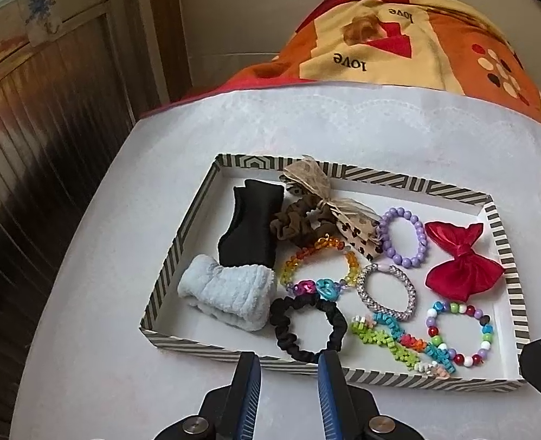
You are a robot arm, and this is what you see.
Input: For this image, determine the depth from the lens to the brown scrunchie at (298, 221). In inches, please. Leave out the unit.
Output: 12.3
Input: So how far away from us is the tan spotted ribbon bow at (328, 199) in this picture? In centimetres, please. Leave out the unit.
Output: 33.7
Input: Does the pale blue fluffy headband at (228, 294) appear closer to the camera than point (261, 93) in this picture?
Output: yes
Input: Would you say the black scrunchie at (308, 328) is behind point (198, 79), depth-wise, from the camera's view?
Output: no
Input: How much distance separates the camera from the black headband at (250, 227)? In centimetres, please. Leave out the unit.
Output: 31.2
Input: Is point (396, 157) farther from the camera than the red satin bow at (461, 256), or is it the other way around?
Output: point (396, 157)
